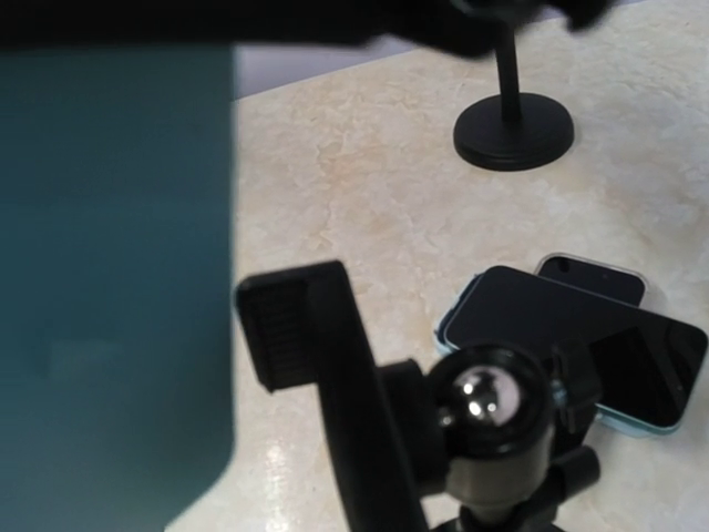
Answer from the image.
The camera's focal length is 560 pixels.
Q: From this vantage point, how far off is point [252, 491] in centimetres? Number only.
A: 33.2
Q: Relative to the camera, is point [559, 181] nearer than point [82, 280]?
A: no
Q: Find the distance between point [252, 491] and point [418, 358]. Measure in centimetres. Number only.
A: 13.7
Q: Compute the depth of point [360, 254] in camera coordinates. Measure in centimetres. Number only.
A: 45.5
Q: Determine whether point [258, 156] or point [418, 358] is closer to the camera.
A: point [418, 358]
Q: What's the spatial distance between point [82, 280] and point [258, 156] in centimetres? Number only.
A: 54.4
